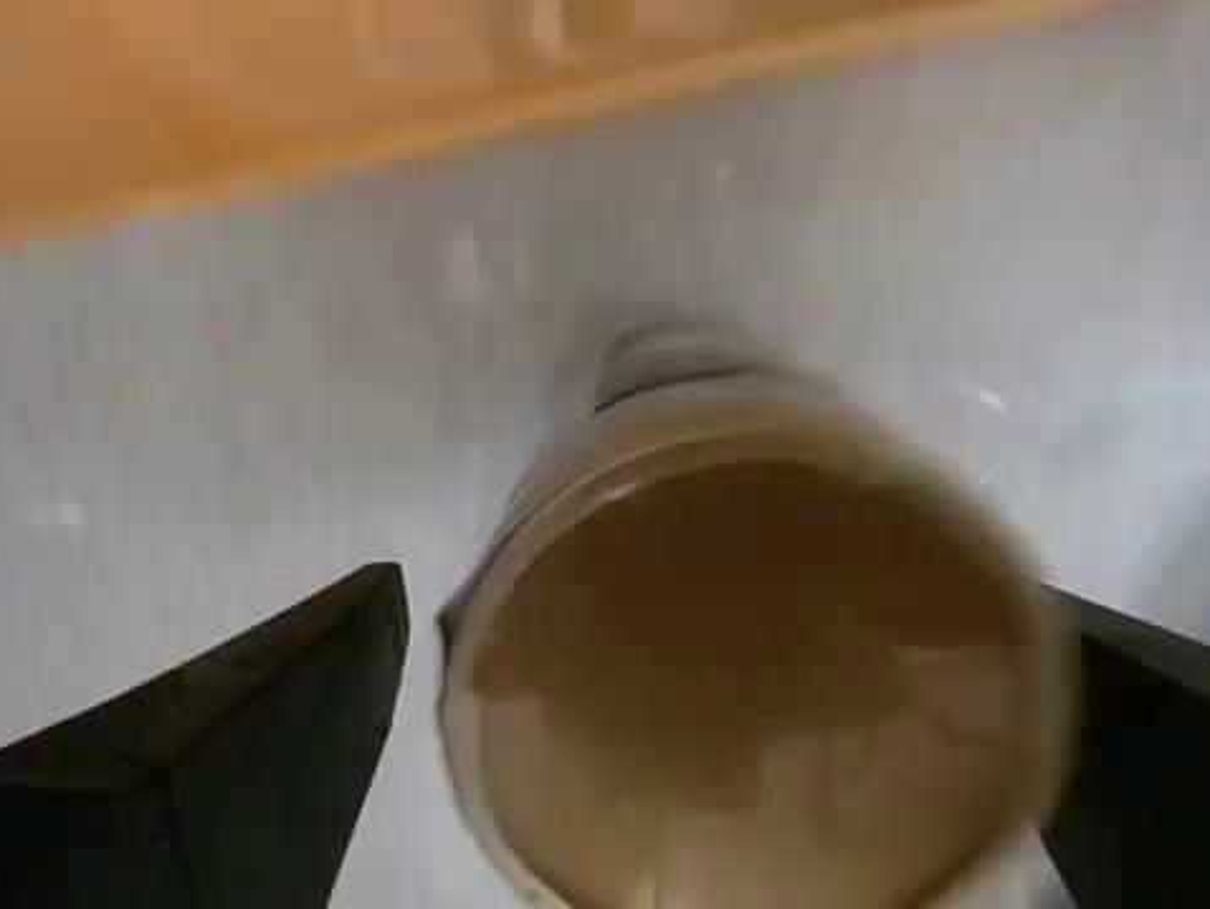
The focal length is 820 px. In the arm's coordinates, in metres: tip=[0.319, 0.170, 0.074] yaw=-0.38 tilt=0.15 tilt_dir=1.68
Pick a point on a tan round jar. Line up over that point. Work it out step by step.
Tan round jar: at (758, 641)
Where the gripper would land: (681, 595)
Gap right in the image ≈ 0.006 m
Gap up in the image ≈ 0.006 m (measured parallel to the ground, though from here the point appears below the landing spot)
Image right, in the arm's axes = (cos(yaw), sin(yaw)) = (cos(-0.38), sin(-0.38)) = (0.929, -0.371)
Image up, in the arm's axes = (-sin(yaw), cos(yaw)) = (0.371, 0.929)
Move = gap right · image right + gap up · image up = 0.006 · (0.929, -0.371) + 0.006 · (0.371, 0.929) = (0.008, 0.003) m
Goal = tip + move = (0.319, 0.170) + (0.008, 0.003) = (0.327, 0.173) m
Length of the move = √(0.008² + 0.003²) = 0.009 m
Lined up to begin with (within 0.02 m)? 0.009 < 0.02, so yes
